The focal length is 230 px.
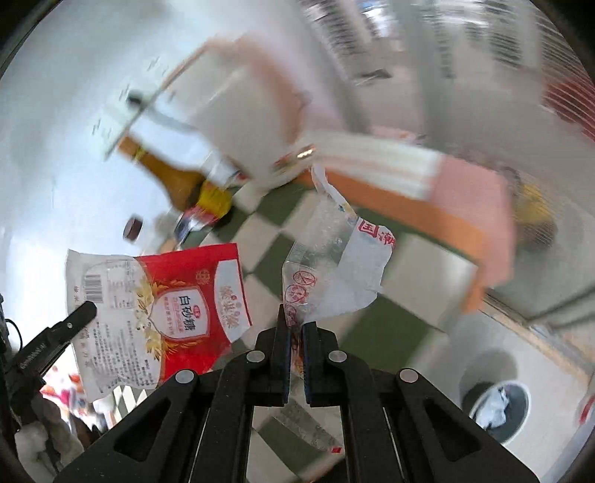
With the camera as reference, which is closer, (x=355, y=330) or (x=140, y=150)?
(x=355, y=330)

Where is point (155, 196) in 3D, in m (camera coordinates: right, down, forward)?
(-0.320, -0.127, 0.452)

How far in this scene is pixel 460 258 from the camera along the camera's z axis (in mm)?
189

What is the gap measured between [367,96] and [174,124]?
1.356 feet

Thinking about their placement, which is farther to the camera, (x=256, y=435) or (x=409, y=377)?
(x=256, y=435)

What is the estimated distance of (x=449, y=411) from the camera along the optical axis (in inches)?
1.74

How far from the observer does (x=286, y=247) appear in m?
0.31

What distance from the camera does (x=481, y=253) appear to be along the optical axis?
0.18m

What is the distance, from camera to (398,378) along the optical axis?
64 mm

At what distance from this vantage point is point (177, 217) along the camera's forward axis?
504 millimetres

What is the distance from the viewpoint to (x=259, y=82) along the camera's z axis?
0.701 ft

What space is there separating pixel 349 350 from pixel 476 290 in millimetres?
144

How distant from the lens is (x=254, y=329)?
28.3 cm

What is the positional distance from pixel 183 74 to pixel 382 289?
32.6 centimetres

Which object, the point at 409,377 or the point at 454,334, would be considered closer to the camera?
the point at 409,377

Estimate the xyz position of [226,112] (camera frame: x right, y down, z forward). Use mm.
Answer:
(-82, -168, 234)

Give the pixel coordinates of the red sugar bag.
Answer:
(156,308)

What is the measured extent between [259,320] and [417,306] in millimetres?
190

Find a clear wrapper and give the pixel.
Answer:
[334,267]
